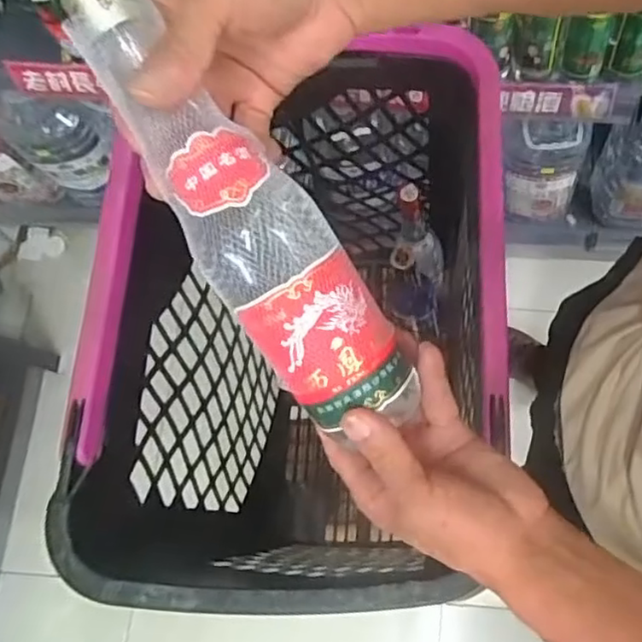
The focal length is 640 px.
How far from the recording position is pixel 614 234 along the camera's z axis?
115.3 centimetres

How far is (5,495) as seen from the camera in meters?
1.37

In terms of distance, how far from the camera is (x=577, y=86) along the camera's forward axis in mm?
847

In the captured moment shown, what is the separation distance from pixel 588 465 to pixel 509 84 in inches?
25.13

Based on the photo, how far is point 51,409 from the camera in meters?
1.46

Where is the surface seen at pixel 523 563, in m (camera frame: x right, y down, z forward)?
(0.105, 0.124, 0.303)

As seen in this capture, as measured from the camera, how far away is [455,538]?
0.983ft

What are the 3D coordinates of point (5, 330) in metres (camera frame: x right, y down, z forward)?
(-0.597, 0.030, 1.437)

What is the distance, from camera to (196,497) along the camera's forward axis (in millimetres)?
754

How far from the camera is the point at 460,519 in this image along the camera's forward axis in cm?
30.2

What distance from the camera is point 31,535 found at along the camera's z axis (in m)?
1.38

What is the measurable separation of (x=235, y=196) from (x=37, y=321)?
1247 mm

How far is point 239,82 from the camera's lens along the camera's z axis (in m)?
0.35

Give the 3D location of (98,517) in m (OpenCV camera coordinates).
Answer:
(-0.317, 0.306, 1.046)

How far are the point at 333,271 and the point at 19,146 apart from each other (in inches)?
41.62

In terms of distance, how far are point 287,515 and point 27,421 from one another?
1.879 ft
